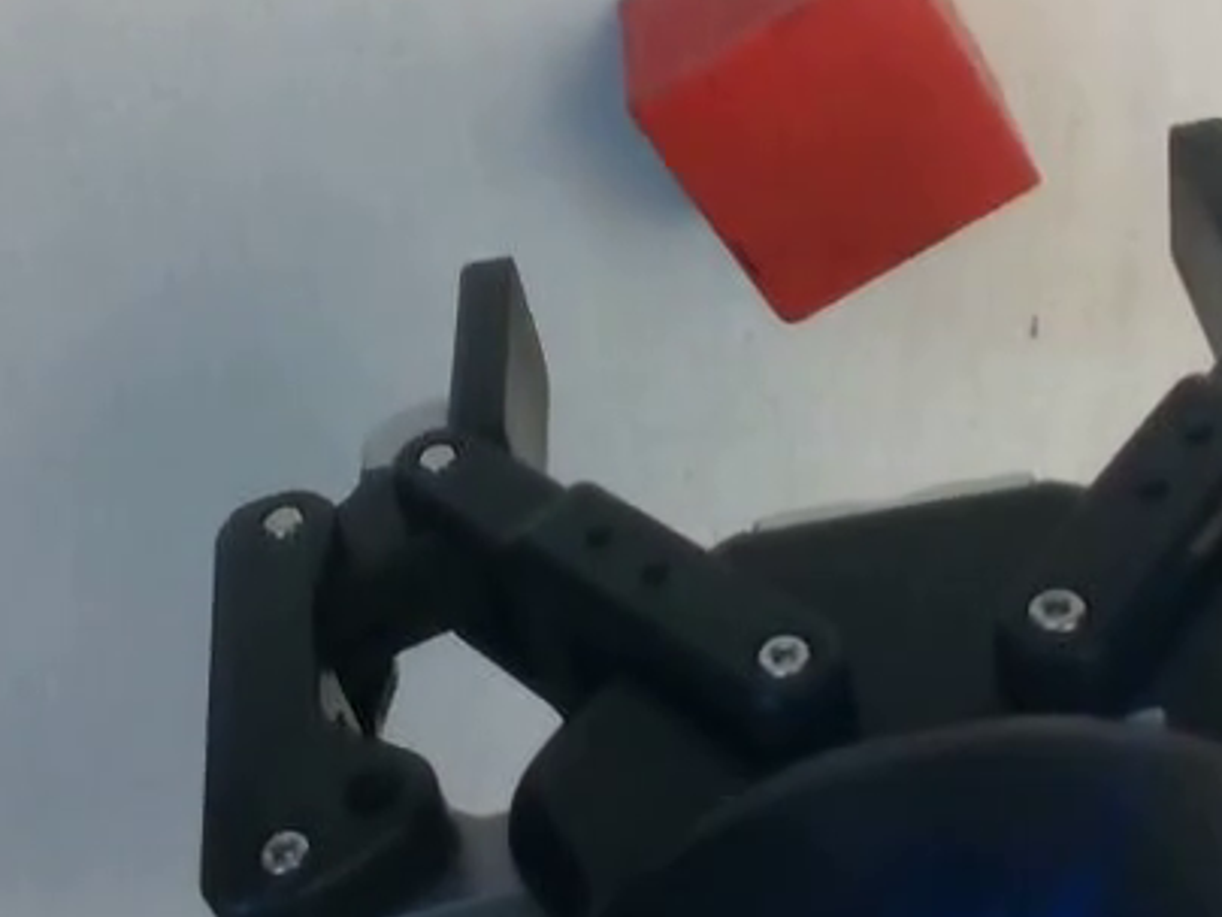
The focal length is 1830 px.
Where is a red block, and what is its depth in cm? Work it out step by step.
Location: (815, 95)
Endpoints: (677, 171), (953, 9)
Size in the image = √((953 − 677)² + (171 − 9)²) = 320 px
Real size ≈ 4.9 cm
Depth = focal length × real size / size in the image = 1830 × 4.9 / 320 = 28.0 cm
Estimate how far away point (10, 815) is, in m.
0.45
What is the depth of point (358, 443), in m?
0.38
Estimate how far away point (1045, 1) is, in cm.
33.0
